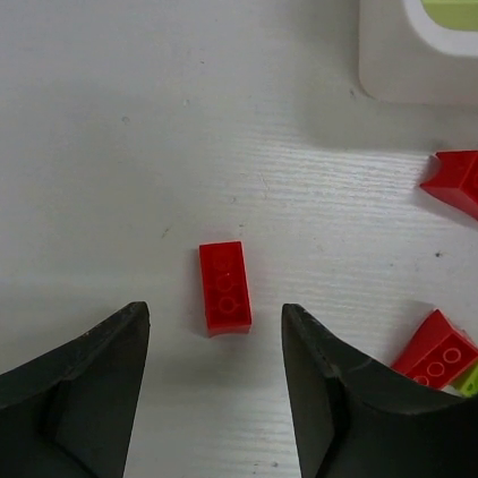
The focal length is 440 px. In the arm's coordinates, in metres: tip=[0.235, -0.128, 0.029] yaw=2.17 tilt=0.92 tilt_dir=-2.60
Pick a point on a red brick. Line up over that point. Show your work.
Red brick: at (225, 283)
Spot straight below the gripper: (220, 311)
Error right in the image ≈ 0.003 m
Error up in the image ≈ 0.010 m
Image right, in the arm's axes = (cos(yaw), sin(yaw)) = (cos(2.17), sin(2.17)) = (-0.564, 0.826)
Image up, in the arm's axes = (-sin(yaw), cos(yaw)) = (-0.826, -0.564)
Move = error right × image right + error up × image up = 0.003 × (-0.564, 0.826) + 0.010 × (-0.826, -0.564) = (-0.010, -0.003) m
New position = tip + move = (0.235, -0.128) + (-0.010, -0.003) = (0.225, -0.131) m
Length of the move = √((-0.010)² + (-0.003)²) = 0.010 m
Already lined up (within 0.02 m)? 0.010 < 0.02, so yes
